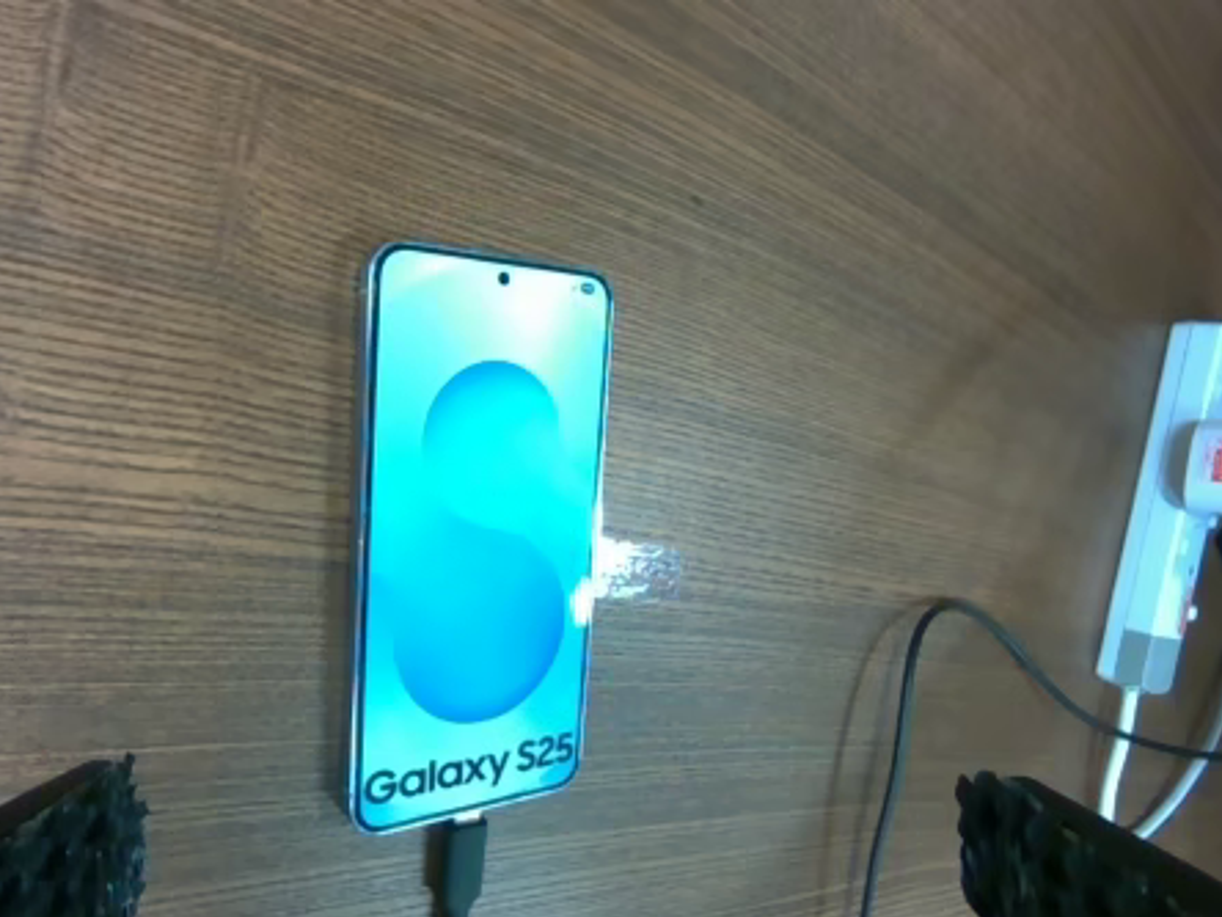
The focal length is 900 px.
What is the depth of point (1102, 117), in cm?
41.0
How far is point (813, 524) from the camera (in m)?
0.323
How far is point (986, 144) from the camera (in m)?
0.357
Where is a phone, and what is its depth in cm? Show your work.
Location: (488, 353)
Opposite edges: (470, 812), (491, 256)
Apparent size = √((491 - 470)² + (812 - 256)²) = 556 px
Real size ≈ 14.5 cm
Depth = focal length · real size / apparent size = 900 · 14.5 / 556 = 23.5 cm
